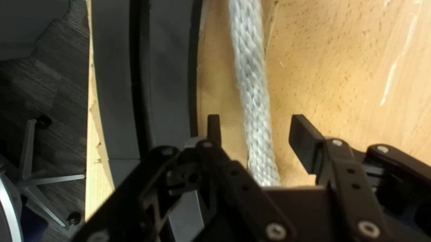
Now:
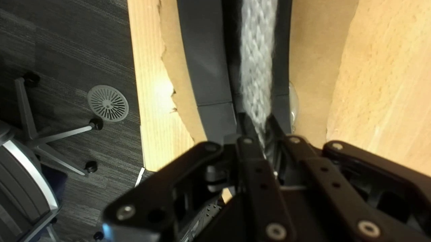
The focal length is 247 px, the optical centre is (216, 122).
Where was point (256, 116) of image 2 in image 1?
hidden
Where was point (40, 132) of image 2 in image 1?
[34, 173]
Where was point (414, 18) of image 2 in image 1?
[339, 108]
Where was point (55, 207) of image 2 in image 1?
out of view
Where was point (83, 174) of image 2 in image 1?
[64, 225]
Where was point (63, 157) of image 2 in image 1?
[49, 203]
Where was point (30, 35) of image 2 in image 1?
[55, 84]
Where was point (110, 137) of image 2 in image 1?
hidden
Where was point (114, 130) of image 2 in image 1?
hidden
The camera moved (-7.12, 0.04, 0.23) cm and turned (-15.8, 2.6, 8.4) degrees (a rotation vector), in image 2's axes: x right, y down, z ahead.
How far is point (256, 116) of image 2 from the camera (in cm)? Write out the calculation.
Same point in image 1: hidden, so can't triangulate
Depth by eye ≈ 15.3 cm
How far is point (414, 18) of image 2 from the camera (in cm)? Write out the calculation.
Same point in image 1: (339, 108)
Lens distortion: small
Without the rotation = (339, 108) rotated by (15.8, -2.6, -8.4) degrees = (324, 20)
Parallax in x = 324 − 414 = -90 px
Pixels from centre = 324 − 216 = 108 px
Depth = (focal length × move right − pixels from centre × move ahead) ÷ parallax = (247 × (-7.12) − 108 × 0.23) ÷ (-90) = (-1758.64 − 24.84) ÷ (-90) = -1783.48 ÷ (-90) = 19.8 cm
